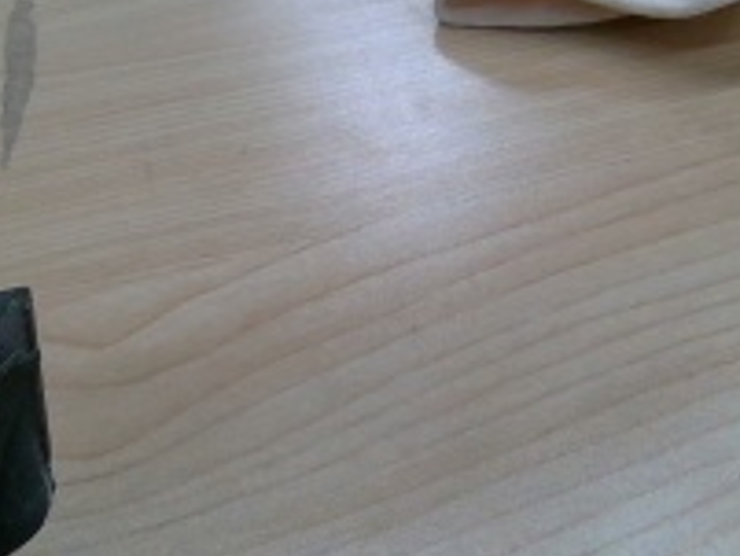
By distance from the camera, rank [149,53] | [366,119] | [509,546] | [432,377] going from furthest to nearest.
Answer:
[149,53] → [366,119] → [432,377] → [509,546]

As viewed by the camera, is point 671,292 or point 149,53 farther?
point 149,53

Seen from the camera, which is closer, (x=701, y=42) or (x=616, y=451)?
(x=616, y=451)

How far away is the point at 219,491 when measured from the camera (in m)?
0.13

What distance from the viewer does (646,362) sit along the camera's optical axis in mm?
143

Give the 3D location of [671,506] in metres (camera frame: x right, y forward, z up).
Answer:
(0.046, 0.124, -0.035)

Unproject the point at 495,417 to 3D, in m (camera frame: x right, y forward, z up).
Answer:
(0.021, 0.136, -0.024)

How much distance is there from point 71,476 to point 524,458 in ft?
0.25

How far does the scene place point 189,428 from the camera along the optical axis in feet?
0.45

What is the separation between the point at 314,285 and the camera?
0.16m

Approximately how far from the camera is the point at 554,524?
12.3 cm

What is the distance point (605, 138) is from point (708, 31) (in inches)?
2.10

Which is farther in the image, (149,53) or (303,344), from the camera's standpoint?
(149,53)

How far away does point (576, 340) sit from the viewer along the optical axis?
147 millimetres

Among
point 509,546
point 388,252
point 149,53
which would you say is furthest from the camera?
point 149,53

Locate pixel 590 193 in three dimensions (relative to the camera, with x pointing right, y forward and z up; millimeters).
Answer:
(46, 174, 18)

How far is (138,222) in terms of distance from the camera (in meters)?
0.17

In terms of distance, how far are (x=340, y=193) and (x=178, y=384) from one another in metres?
0.06

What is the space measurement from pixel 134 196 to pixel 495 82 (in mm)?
92

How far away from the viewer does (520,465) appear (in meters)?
0.13

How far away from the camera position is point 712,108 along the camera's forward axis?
0.19 meters

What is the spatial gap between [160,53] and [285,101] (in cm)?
4.6

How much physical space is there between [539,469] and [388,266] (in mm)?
52
